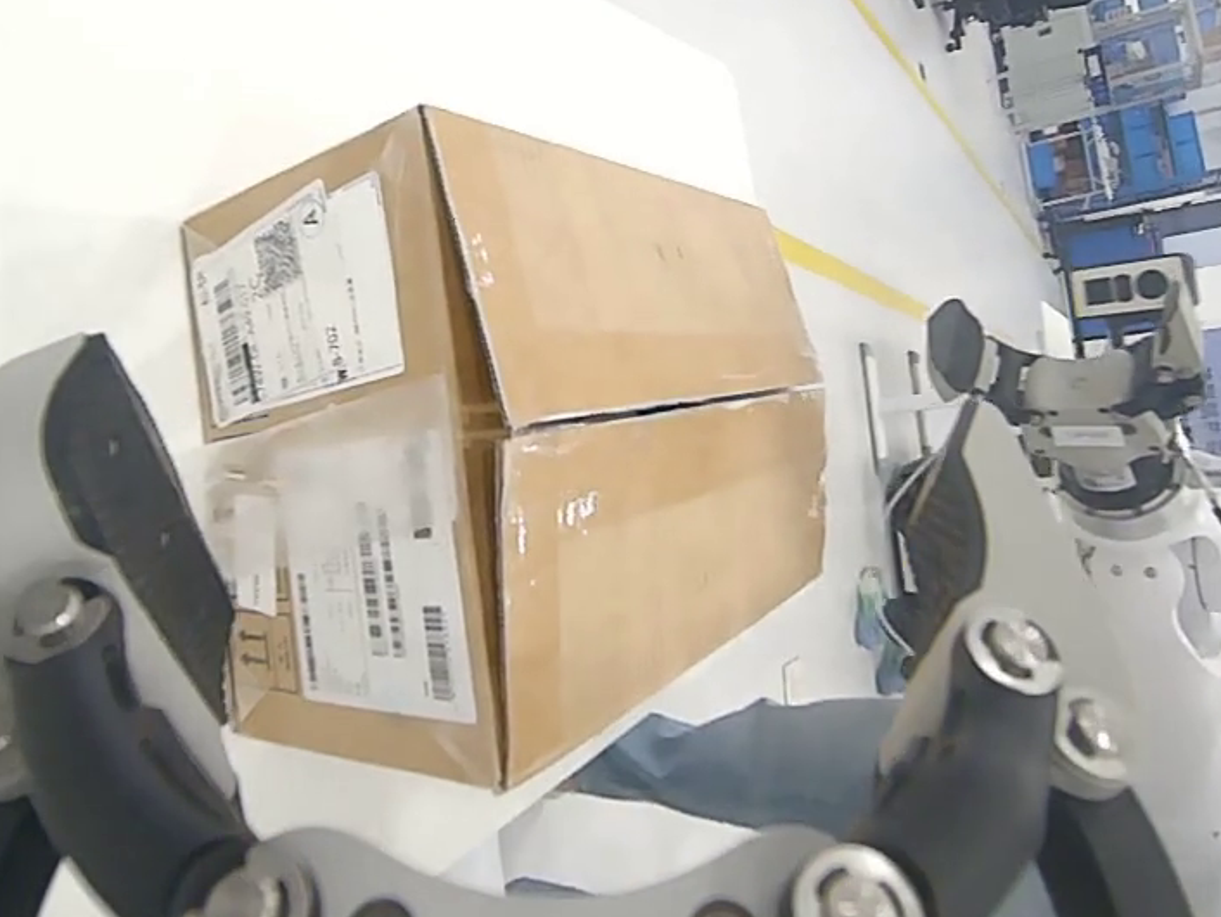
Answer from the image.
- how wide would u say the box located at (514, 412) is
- 22.9 cm
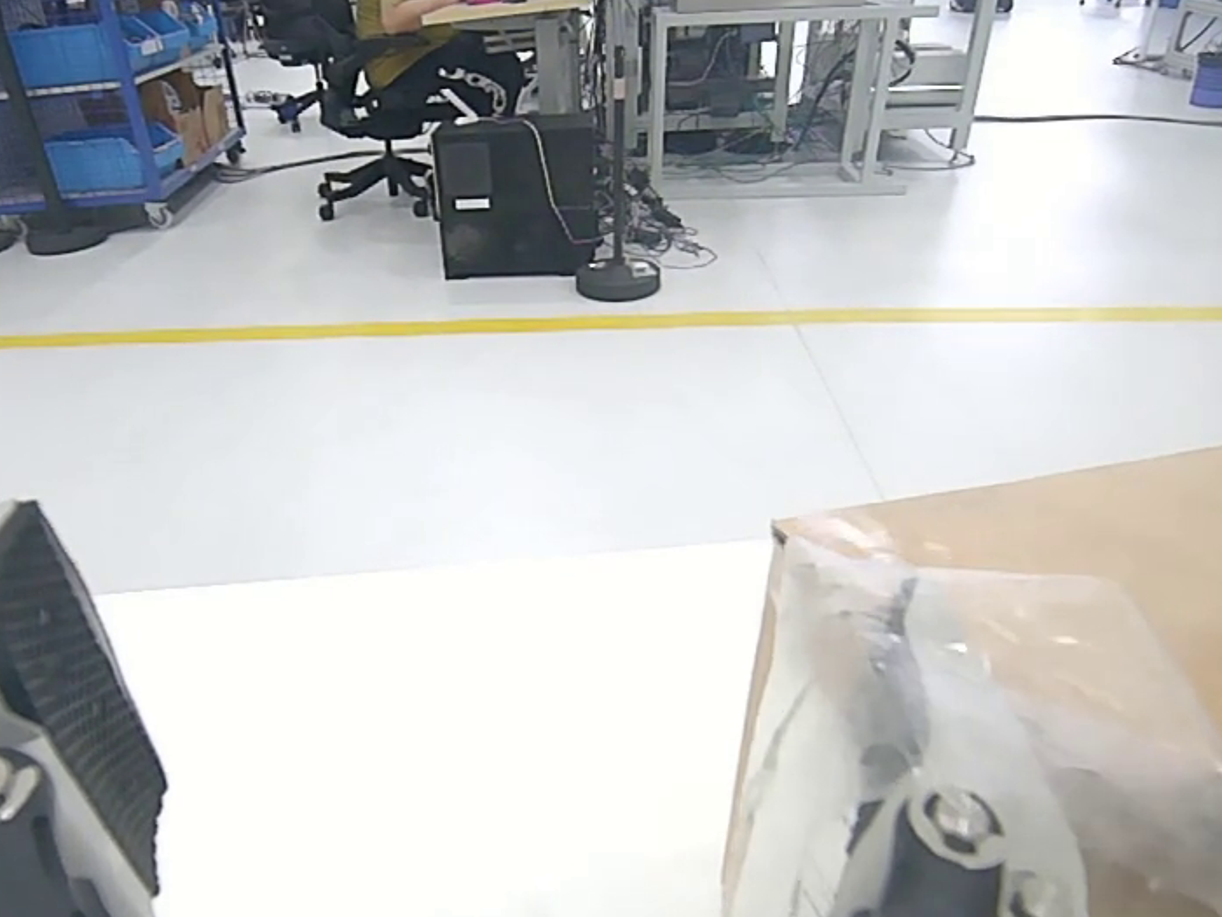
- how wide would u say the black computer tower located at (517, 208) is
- 48.5 cm
